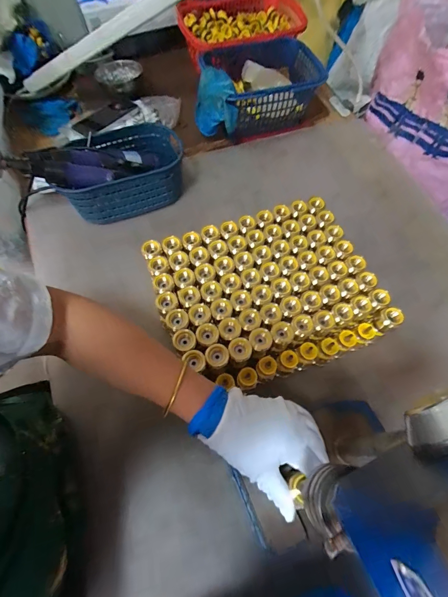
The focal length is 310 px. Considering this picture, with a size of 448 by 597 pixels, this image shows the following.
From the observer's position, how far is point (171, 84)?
0.815 meters

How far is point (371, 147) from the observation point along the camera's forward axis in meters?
0.679

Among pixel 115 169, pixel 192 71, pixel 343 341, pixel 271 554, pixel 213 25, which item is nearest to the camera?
pixel 271 554

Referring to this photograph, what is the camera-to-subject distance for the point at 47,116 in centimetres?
74.1

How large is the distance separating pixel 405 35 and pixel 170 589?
1010 millimetres

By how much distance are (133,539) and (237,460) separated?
0.184 m

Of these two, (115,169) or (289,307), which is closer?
(289,307)

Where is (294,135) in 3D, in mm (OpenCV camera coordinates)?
(158, -363, 691)

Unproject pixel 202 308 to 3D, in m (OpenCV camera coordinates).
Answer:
(-0.031, 0.014, 0.438)

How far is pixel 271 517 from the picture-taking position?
0.377 metres

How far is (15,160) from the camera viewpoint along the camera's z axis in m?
0.485

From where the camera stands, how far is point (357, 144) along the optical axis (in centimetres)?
68.5

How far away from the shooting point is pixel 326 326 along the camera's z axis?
43.7cm

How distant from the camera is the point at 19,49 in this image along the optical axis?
698mm

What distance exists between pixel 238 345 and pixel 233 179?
1.261 feet

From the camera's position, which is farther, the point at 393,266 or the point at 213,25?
the point at 213,25

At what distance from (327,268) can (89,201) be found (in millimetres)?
409

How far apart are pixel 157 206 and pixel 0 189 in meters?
0.261

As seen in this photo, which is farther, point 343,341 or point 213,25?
point 213,25

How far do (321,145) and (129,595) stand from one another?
80.1 centimetres

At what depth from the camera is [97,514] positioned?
1.201ft

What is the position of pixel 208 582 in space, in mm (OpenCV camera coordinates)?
(-18, 332, 363)

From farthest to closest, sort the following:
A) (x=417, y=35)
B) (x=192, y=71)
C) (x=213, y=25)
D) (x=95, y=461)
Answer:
(x=192, y=71)
(x=213, y=25)
(x=417, y=35)
(x=95, y=461)
